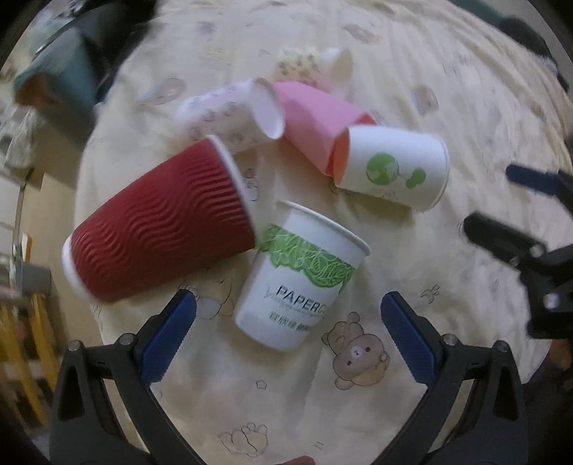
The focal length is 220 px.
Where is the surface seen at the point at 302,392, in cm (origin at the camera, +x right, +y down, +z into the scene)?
(1.2, 13.6, 14.7)

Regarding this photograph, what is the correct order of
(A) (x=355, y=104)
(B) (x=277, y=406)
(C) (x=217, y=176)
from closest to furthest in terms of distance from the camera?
1. (C) (x=217, y=176)
2. (B) (x=277, y=406)
3. (A) (x=355, y=104)

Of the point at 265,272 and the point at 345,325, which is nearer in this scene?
the point at 265,272

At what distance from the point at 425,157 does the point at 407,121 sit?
11.4 centimetres

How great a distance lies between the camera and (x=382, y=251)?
0.585 ft

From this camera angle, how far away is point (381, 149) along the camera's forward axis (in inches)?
5.38

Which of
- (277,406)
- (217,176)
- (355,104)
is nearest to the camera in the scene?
(217,176)

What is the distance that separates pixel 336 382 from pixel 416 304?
0.10 metres

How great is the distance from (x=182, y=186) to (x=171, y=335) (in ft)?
0.25

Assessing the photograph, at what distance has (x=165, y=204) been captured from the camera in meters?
0.10

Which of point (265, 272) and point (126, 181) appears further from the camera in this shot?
point (126, 181)

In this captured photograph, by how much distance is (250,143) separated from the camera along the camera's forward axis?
15.5 cm

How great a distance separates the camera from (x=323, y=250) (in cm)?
11.7

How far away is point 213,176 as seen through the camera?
11.0cm

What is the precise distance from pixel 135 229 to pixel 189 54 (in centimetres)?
27.2

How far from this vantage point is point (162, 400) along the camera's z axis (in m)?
0.11

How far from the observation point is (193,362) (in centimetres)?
14.2

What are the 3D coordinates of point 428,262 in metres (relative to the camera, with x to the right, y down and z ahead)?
(0.131, 0.030, 0.174)

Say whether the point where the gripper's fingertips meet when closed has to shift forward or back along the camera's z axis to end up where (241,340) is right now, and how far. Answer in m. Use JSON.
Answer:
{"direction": "forward", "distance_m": 0.031}

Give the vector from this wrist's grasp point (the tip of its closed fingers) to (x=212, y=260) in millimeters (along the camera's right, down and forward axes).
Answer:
(-47, -15, 2)

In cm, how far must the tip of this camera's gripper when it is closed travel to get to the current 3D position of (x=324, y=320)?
5.9

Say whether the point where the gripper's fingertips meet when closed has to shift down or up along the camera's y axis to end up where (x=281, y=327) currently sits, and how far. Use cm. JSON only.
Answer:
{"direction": "down", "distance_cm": 2.3}

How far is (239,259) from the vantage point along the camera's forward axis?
17.8cm

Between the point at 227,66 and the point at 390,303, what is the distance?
0.32 metres

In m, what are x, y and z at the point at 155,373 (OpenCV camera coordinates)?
(-0.050, 0.055, 0.059)

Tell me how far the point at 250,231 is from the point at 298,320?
0.192 ft
